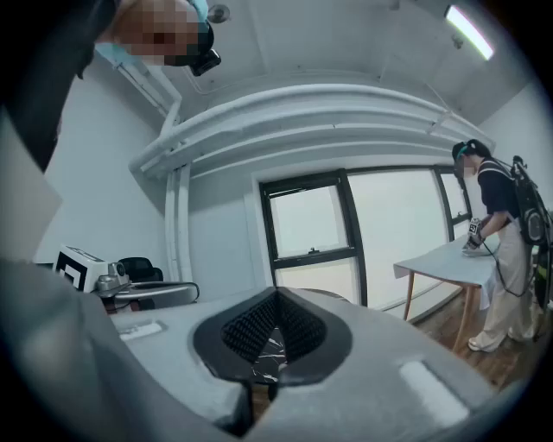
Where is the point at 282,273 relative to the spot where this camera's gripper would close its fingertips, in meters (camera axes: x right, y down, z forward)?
(0.045, 0.500, 1.235)

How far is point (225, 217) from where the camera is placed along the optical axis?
114.6 cm

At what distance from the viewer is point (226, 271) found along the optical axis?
3.517 feet

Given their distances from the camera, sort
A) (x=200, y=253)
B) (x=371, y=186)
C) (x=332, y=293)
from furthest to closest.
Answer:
(x=371, y=186)
(x=200, y=253)
(x=332, y=293)

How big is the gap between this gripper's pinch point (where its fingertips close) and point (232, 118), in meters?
1.06

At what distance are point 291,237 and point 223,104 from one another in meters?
1.31

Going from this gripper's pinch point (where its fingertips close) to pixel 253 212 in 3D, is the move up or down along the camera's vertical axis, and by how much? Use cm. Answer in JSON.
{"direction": "up", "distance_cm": 13.0}

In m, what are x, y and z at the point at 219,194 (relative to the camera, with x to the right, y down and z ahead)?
(-0.579, -0.263, 1.190)

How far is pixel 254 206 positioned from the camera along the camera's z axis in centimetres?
111.1

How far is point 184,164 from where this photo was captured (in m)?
1.02

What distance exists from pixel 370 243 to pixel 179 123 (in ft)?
8.63

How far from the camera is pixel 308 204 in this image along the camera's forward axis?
140.0 centimetres

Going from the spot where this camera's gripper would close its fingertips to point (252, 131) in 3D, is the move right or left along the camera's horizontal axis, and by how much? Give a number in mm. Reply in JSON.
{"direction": "left", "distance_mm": 193}

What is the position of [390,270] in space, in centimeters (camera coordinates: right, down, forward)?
(126.3, 55.5, 116.1)

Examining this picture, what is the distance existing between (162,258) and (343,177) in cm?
214.6

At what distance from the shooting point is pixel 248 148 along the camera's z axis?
1.14 meters

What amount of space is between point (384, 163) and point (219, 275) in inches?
84.38

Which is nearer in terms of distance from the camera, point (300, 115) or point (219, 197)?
point (300, 115)

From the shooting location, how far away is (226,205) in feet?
3.81

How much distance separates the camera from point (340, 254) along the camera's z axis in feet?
4.08

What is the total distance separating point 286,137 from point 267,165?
12.35 inches

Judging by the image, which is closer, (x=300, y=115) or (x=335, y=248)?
(x=300, y=115)

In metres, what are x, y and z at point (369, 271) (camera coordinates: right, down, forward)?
(0.982, 0.540, 1.197)

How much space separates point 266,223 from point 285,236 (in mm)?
256

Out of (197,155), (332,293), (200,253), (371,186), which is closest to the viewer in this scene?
(332,293)

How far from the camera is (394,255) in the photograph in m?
1.17
